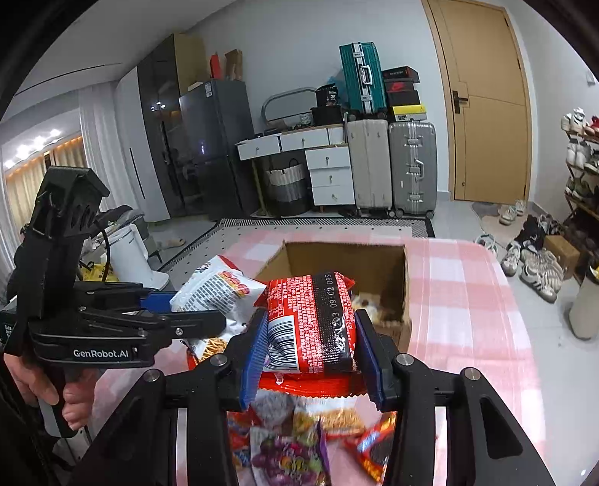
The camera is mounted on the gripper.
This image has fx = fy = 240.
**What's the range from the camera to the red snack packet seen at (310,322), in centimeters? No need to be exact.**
11 cm.

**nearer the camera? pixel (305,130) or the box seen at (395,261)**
The box seen at (395,261).

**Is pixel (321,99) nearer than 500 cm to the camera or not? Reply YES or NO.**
YES.

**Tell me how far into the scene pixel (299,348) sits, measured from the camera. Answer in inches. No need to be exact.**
4 in.

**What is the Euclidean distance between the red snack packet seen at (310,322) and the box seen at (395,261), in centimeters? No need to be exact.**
30 cm.

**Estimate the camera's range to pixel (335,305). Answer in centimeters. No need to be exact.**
11 cm.

